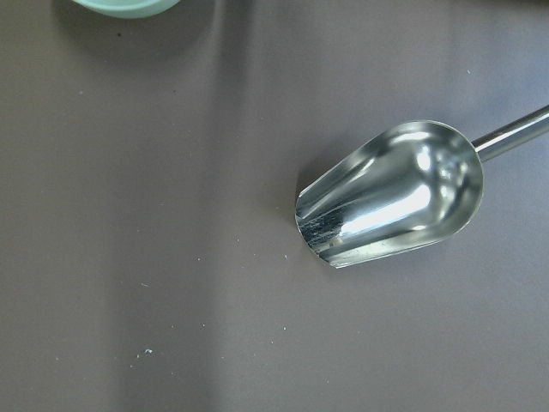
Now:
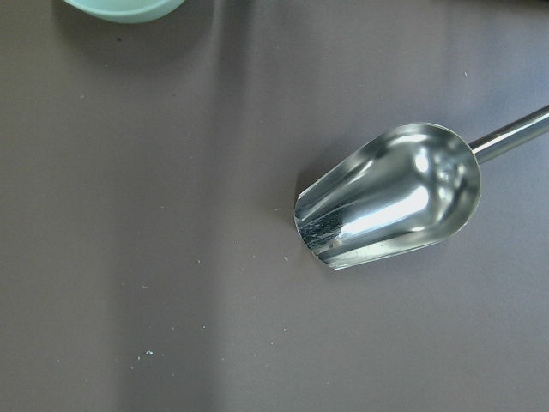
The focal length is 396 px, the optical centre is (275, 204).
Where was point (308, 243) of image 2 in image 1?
[308, 241]
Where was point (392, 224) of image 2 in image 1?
[393, 223]
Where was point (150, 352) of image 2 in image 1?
[149, 350]
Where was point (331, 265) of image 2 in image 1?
[332, 264]
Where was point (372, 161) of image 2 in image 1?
[373, 160]
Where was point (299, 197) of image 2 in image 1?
[300, 195]
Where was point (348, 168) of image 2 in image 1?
[349, 167]
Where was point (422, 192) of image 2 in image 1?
[424, 191]
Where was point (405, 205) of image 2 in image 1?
[406, 204]
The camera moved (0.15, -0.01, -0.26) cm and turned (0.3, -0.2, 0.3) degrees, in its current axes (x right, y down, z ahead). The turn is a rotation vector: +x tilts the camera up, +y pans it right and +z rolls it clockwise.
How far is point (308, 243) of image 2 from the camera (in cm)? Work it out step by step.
Match in image 1: (308, 241)
Lens distortion: small
With the camera's turn undone = (308, 241) rotated by (-0.3, 0.2, -0.3) degrees = (310, 243)
Parallax in x = 310 - 308 = 2 px, too small to triangulate
Estimated depth: about 34.3 cm
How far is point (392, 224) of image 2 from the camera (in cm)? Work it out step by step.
Match in image 1: (393, 223)
Lens distortion: small
With the camera's turn undone = (393, 223) rotated by (-0.3, 0.2, -0.3) degrees = (395, 224)
Parallax in x = 395 - 392 = 3 px, too small to triangulate
Estimated depth: about 32.7 cm
